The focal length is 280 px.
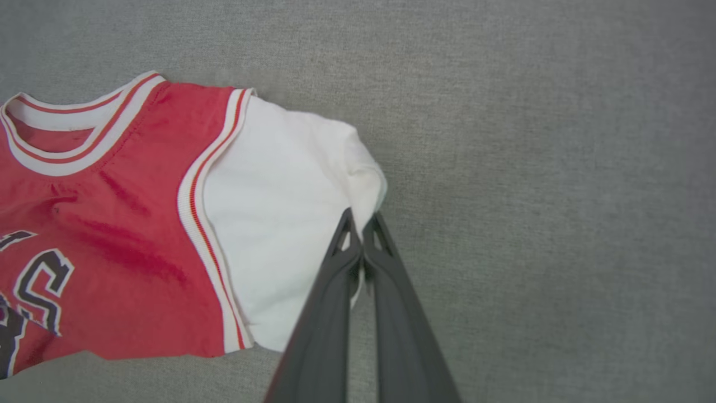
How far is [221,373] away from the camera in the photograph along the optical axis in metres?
0.169

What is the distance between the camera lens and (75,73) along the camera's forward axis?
0.213m

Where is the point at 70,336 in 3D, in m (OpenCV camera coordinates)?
(-0.202, 0.098, 0.180)

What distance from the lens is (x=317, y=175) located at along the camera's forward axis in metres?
0.148

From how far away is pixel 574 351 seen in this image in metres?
0.139

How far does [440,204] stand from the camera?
0.510 ft

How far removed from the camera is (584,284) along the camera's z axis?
0.465 feet

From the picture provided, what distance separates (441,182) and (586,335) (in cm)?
11.2

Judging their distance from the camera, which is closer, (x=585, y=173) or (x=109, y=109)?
(x=585, y=173)

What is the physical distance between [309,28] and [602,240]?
219mm

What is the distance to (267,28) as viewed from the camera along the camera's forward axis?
0.621 ft

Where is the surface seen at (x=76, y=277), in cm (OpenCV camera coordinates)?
(-19.1, 5.4, 17.6)

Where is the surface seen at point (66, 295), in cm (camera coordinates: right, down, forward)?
(-19.8, 6.7, 17.6)

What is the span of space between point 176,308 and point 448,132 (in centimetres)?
20.1

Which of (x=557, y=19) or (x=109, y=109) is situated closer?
(x=557, y=19)

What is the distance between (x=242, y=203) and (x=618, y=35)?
24.8cm

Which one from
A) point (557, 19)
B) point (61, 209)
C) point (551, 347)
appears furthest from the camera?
point (61, 209)

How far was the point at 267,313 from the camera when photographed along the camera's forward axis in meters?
0.158

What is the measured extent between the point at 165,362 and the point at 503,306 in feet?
0.707

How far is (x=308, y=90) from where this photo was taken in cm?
17.6

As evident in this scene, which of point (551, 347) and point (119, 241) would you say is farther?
point (119, 241)

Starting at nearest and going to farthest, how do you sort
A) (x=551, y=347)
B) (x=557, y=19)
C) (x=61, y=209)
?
(x=551, y=347) → (x=557, y=19) → (x=61, y=209)

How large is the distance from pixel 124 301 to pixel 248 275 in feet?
0.303
